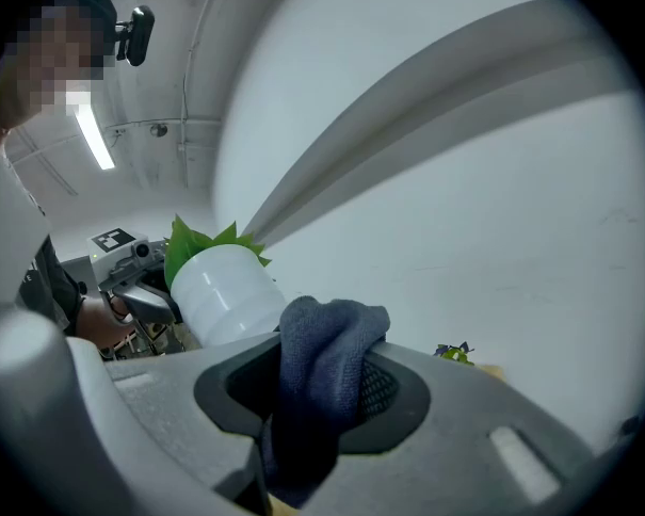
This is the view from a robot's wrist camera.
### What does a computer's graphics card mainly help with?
Rendering images and video

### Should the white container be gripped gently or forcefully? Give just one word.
Gently

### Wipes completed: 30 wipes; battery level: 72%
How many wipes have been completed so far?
30 wipes

### What's the camera depth reading for the cloth seen at (325, 343) in centimeters? Tell me briefly.
Maybe 8.1 centimetres.

### Need depth of the spot at pixel (324, 365) from the camera. Give it in centimeters. Tell me briefly.
That's 7.7 centimetres.

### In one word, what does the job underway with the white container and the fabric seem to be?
Wiping

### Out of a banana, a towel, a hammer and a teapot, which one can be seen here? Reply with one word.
Towel

